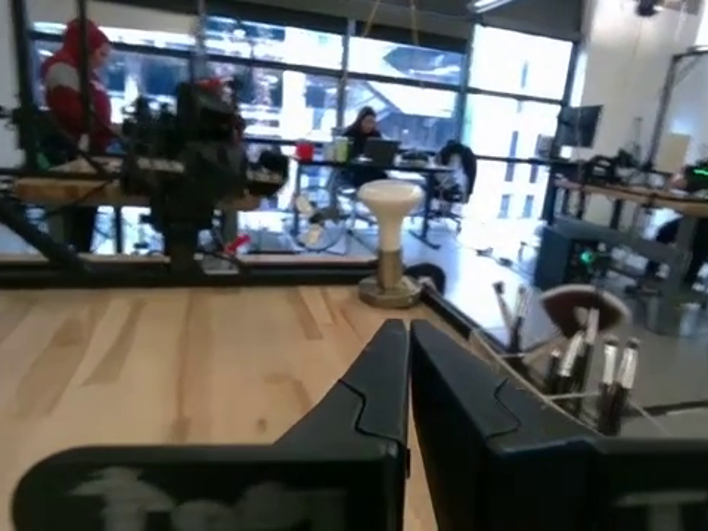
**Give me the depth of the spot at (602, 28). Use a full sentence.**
In camera coordinates, the spot at (602, 28) has a depth of 4.43 m.

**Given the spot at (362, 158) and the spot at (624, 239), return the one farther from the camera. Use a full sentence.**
Seen from the camera, of the spot at (362, 158) and the spot at (624, 239) the further one is the spot at (362, 158).

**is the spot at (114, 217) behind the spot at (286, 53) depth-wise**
no

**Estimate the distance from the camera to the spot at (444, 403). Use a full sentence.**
Relative to the camera, the spot at (444, 403) sits at a depth of 0.08 m.

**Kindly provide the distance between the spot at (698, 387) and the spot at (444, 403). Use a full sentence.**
Measured in 3D, the distance from the spot at (698, 387) to the spot at (444, 403) is 2.87 m.

